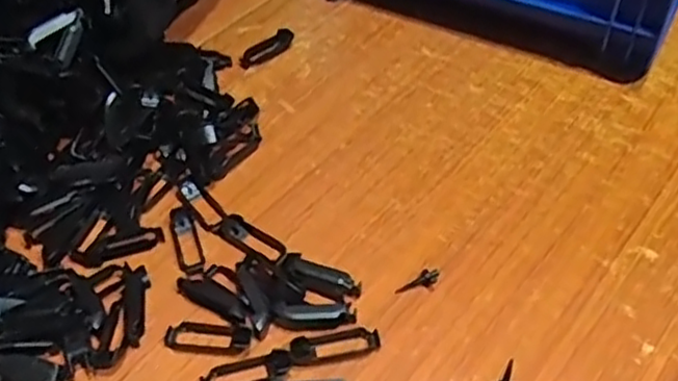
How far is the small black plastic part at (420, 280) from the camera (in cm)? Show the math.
Endpoints: (395, 293), (439, 270)
True size ≈ 3.4 cm
Apparent size = sqrt((439 - 395)^2 + (293 - 270)^2) = 50 px
Focal length ≈ 710 px
Depth = focal length * true size / apparent size = 710 * 3.4 / 50 = 48.3 cm
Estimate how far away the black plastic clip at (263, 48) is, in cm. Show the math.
Endpoints: (240, 66), (293, 33)
True size ≈ 5.9 cm
Apparent size = sqrt((293 - 240)^2 + (66 - 33)^2) = 62 px
Depth = focal length * true size / apparent size = 710 * 5.9 / 62 = 67.6 cm
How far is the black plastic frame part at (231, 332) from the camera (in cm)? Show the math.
Endpoints: (165, 334), (251, 342)
True size ≈ 5.6 cm
Apparent size = sqrt((251 - 165)^2 + (342 - 334)^2) = 86 px
Depth = focal length * true size / apparent size = 710 * 5.6 / 86 = 46.2 cm
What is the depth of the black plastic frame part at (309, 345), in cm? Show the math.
Endpoints: (288, 353), (379, 334)
True size ≈ 5.9 cm
Apparent size = sqrt((379 - 288)^2 + (353 - 334)^2) = 93 px
Depth = focal length * true size / apparent size = 710 * 5.9 / 93 = 45.0 cm
